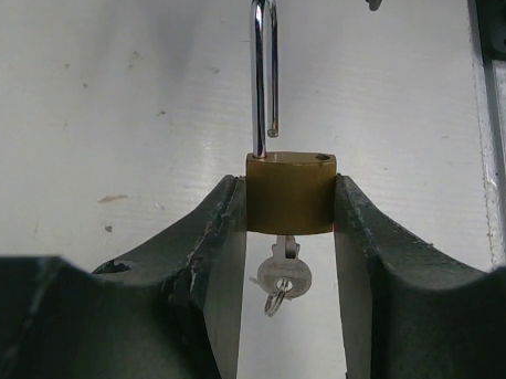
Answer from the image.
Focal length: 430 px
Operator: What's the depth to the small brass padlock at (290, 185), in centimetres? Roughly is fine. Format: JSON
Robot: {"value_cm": 14}
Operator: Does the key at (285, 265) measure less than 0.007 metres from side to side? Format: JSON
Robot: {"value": false}
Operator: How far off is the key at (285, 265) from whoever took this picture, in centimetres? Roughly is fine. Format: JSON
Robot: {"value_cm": 15}
